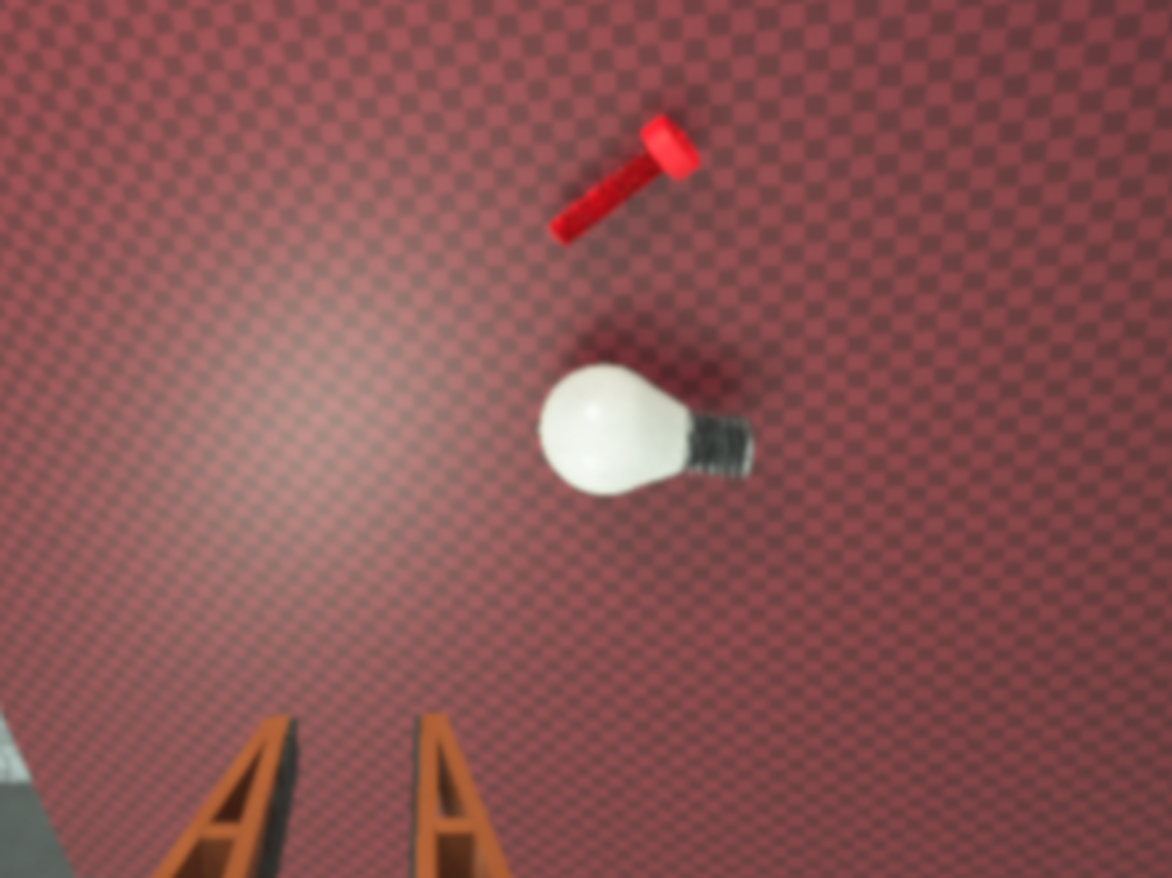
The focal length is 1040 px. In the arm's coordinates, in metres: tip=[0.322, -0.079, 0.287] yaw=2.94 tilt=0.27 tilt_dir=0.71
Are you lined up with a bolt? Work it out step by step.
Bolt: at (627, 180)
Where the gripper would land: (551, 59)
Gap right in the image: about 0.030 m
Gap up in the image: about -0.039 m
Image right, in the arm's axes = (cos(yaw), sin(yaw)) = (cos(2.94), sin(2.94)) = (-0.980, 0.200)
Image up, in the arm's axes = (-sin(yaw), cos(yaw)) = (-0.200, -0.980)
Move = gap right * image right + gap up * image up = 0.030 * (-0.980, 0.200) + (-0.039) * (-0.200, -0.980) = (-0.022, 0.044) m
Target = tip + move = (0.322, -0.079) + (-0.022, 0.044) = (0.300, -0.035) m
Distance to move = sqrt((-0.022)^2 + 0.044^2) = 0.049 m
Lined up (within 0.02 m)? 0.049 >= 0.02, so no
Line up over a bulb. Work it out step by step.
Bulb: at (634, 435)
Where the gripper would land: (551, 59)
Gap right in the image: about 0.040 m
Gap up in the image: about -0.131 m
Image right, in the arm's axes = (cos(yaw), sin(yaw)) = (cos(2.94), sin(2.94)) = (-0.980, 0.200)
Image up, in the arm's axes = (-sin(yaw), cos(yaw)) = (-0.200, -0.980)
Move = gap right * image right + gap up * image up = 0.040 * (-0.980, 0.200) + (-0.131) * (-0.200, -0.980) = (-0.013, 0.136) m
Target = tip + move = (0.322, -0.079) + (-0.013, 0.136) = (0.309, 0.057) m
Distance to move = sqrt((-0.013)^2 + 0.136^2) = 0.137 m
Lined up to begin with (within 0.02 m)? 0.137 >= 0.02, so no
